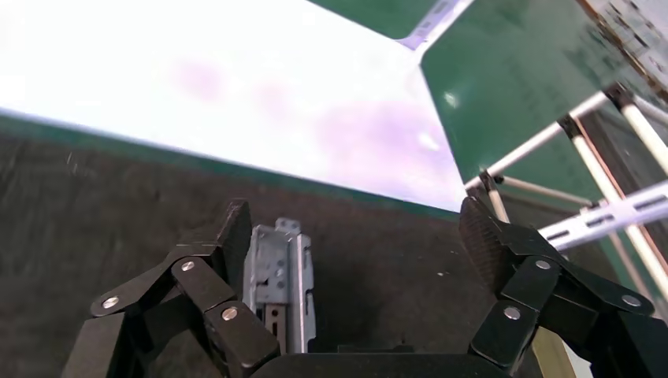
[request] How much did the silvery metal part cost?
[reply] The photo can't tell us what the metal part cost.
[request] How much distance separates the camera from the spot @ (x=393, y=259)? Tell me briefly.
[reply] About 285 mm from the camera.
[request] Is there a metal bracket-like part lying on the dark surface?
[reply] Yes, a silvery metal part is on the dark surface.
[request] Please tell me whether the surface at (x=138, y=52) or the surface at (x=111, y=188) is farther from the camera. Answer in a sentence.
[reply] The farther one is the surface at (x=138, y=52).
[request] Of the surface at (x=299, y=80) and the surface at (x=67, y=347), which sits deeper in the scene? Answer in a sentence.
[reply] That would be the surface at (x=299, y=80).
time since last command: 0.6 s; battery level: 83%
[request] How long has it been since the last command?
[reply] 0.6 s
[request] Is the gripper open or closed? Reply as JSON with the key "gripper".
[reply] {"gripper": "open"}
